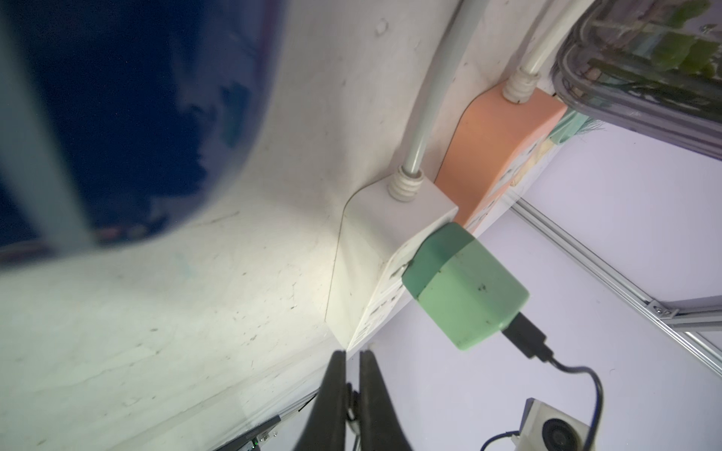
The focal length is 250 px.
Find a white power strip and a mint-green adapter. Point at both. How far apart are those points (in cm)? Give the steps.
White power strip: pixel (387, 227), depth ≈ 11.0 cm
Mint-green adapter: pixel (467, 292), depth ≈ 11.3 cm
Difference in the image plane ≈ 4.5 cm
Depth difference = 11.3 - 11.0 = 0.3 cm
Straight-line distance = √(difference in the image plane² + depth difference²) = √(4.5² + 0.3²) = 4.5 cm
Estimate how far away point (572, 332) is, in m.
0.60
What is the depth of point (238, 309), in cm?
11.7
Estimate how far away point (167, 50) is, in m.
0.04
